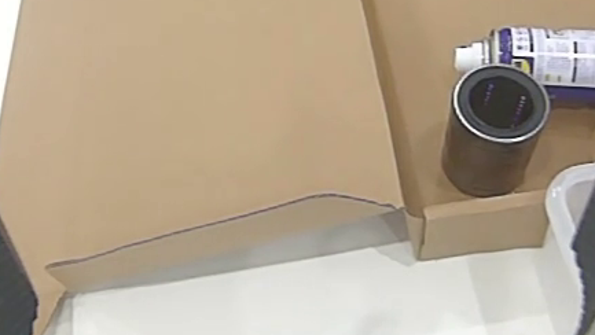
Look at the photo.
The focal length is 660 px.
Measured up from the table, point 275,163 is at 5.1 cm.
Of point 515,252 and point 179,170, point 515,252 is lower.
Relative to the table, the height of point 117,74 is 2.0 cm.
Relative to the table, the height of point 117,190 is 2.3 cm.
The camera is 38.4 cm above the table.
